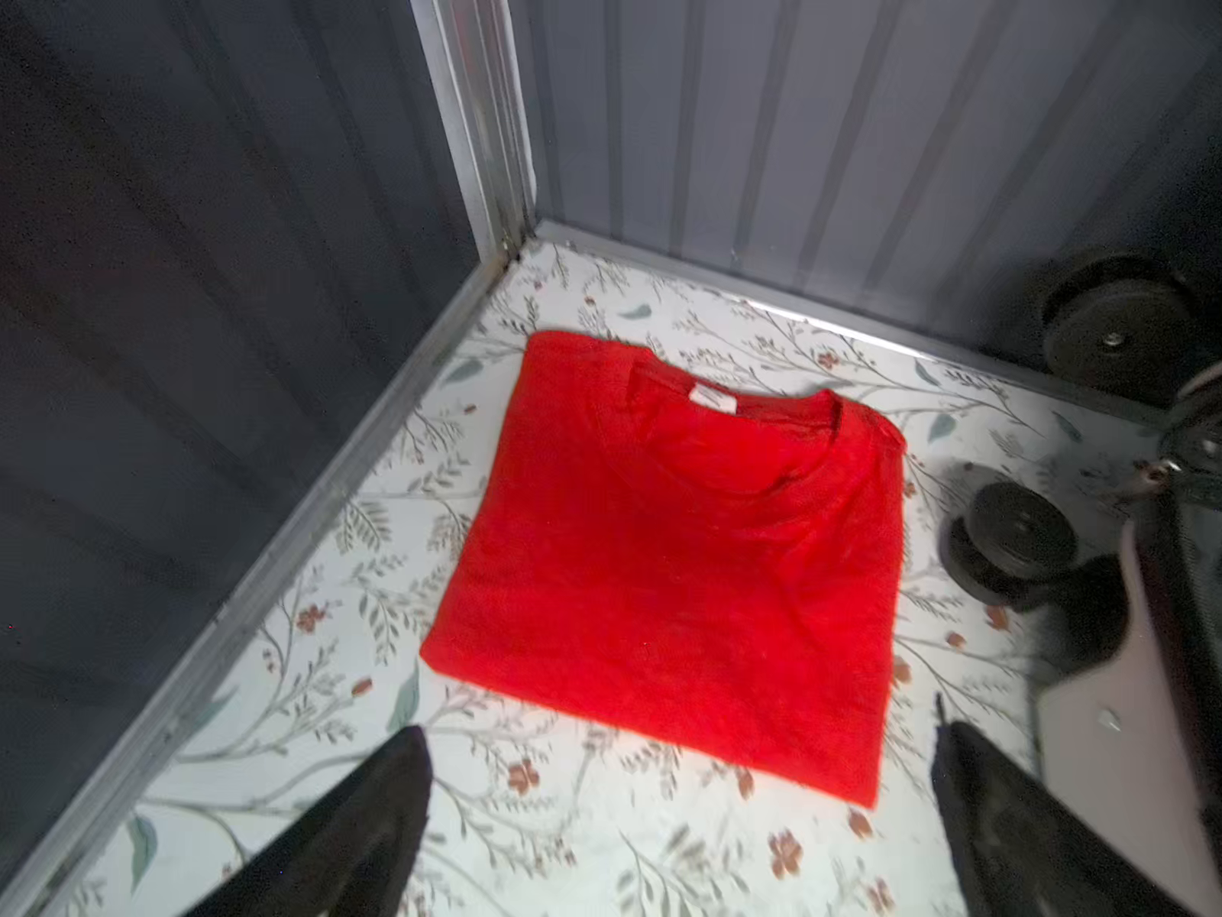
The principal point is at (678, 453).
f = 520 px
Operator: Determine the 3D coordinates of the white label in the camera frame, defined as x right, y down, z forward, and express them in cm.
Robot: (1.4, -3.8, 33.2)
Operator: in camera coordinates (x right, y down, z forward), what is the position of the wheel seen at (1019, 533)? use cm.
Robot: (18.6, 3.8, 28.3)
